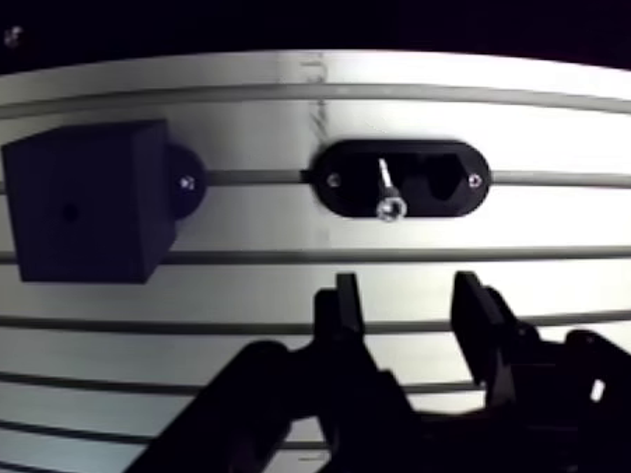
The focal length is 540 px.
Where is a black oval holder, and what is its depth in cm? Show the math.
Location: (421, 151)
Edge pixels: (302, 179), (493, 179)
Apparent size = 493 - 302 = 191 px
Physical size ≈ 11.4 cm
Distance from the camera = focal length · physical size / apparent size = 540 · 11.4 / 191 = 32.2 cm
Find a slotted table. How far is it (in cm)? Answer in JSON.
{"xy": [588, 154], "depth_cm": 30.7}
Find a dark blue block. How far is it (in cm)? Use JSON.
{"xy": [86, 203], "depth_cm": 24.6}
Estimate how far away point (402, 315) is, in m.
0.342
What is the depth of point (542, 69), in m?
0.292
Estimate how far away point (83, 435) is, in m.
0.382
